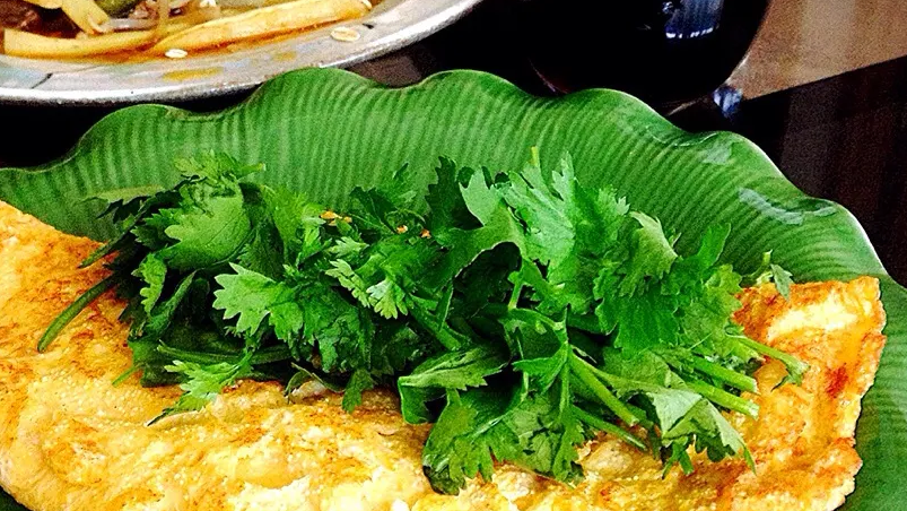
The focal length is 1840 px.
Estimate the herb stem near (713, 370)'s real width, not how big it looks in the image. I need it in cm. 0.3 centimetres
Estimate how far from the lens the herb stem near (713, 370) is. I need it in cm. 38.3 centimetres
